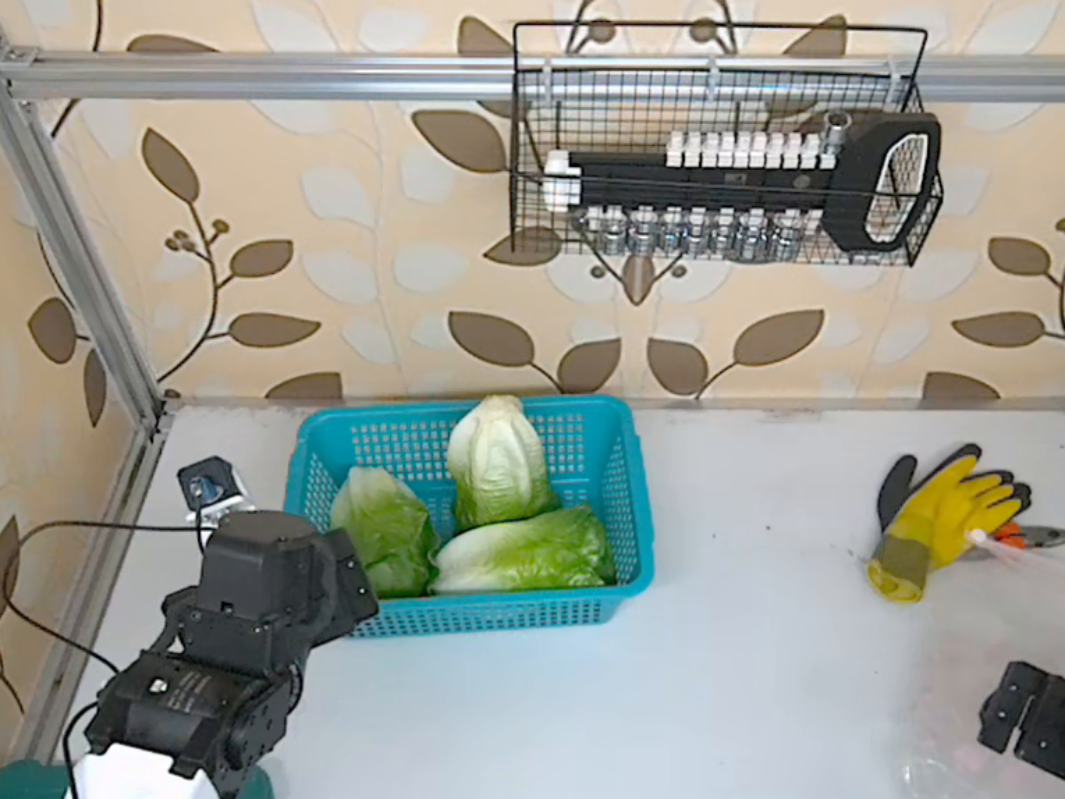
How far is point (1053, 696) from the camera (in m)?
0.72
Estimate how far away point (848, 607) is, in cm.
106.0
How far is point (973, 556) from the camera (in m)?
1.06
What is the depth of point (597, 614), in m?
1.00
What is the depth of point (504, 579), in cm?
96.8
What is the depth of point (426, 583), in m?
1.01
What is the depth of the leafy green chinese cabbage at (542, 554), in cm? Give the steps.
Edges: (475, 564), (608, 543)
True size ~ 12.9 cm
Apparent size = sqrt((608 - 475)**2 + (564 - 543)**2) = 135 px
Focal length ~ 1020 px
Distance from the camera = focal length * true size / apparent size = 1020 * 12.9 / 135 = 97.5 cm
